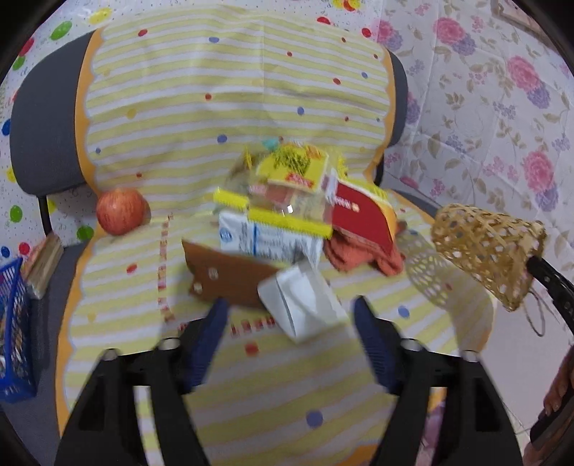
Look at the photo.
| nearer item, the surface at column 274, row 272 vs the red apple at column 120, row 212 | the surface at column 274, row 272 |
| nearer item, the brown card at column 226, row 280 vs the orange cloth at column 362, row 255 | the brown card |
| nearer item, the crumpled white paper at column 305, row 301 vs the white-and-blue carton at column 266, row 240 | the crumpled white paper |
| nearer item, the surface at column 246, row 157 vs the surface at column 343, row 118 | the surface at column 246, row 157 |
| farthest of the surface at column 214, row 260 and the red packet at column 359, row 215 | the red packet at column 359, row 215 |
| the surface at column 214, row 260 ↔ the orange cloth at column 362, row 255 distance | 148 millimetres |
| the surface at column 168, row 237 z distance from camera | 250 millimetres |
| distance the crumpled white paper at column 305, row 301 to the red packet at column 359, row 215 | 117 millimetres |
